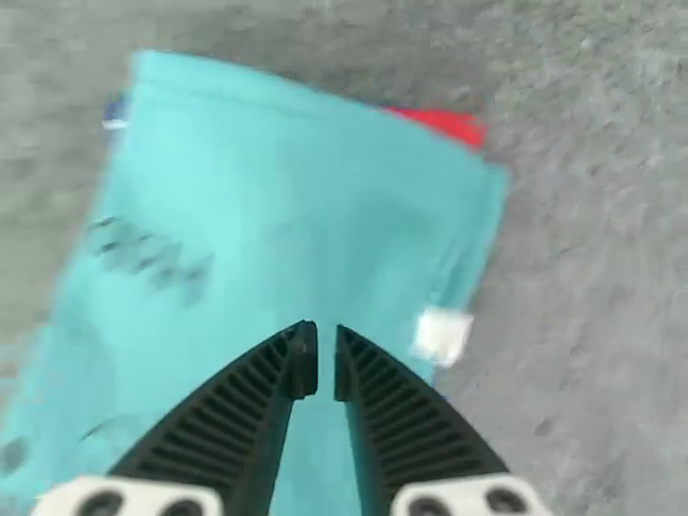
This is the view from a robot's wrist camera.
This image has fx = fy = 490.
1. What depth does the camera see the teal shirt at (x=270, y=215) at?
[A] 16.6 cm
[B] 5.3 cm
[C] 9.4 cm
[A]
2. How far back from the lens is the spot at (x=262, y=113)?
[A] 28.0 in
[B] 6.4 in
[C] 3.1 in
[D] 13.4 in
[B]
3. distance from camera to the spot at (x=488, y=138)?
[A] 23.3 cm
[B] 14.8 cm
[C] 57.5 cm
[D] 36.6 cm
[A]
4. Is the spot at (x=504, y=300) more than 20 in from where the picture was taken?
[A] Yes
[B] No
[B]
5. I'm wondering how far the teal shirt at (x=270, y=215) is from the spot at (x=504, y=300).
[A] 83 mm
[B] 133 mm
[B]
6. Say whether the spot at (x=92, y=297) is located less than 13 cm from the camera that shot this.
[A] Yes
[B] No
[B]
